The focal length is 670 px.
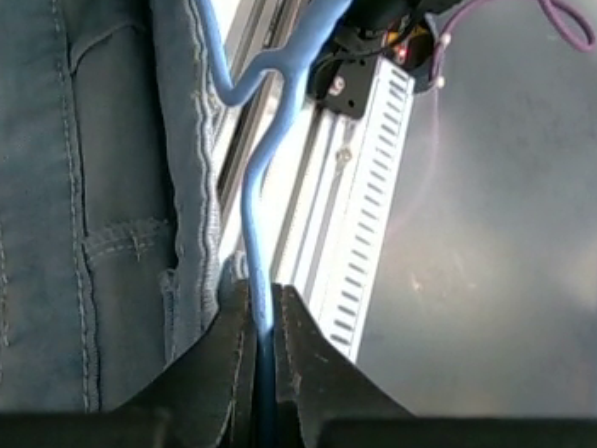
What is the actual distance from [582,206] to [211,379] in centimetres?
67.5

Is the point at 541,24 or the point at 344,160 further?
the point at 541,24

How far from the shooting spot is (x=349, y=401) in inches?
3.22

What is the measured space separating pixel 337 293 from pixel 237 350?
385 millimetres

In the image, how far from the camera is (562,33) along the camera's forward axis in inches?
28.38

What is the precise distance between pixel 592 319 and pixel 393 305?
26.9 cm

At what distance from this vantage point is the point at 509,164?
0.630 metres

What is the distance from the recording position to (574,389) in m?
0.627

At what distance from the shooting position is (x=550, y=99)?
692mm

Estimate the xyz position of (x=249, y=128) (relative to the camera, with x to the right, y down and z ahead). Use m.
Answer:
(-0.035, -0.067, 0.463)

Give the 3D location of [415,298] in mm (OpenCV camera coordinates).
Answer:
(92, 59, 526)

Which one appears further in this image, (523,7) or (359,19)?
(523,7)

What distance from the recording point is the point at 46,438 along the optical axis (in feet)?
0.108

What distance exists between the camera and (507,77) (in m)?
0.654

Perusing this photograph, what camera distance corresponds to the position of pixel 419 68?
0.576 metres

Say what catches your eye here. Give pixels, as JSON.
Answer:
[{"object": "hanger", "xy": [295, 84]}]

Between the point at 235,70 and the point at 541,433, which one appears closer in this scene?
the point at 541,433

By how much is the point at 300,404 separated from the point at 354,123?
1.496 feet
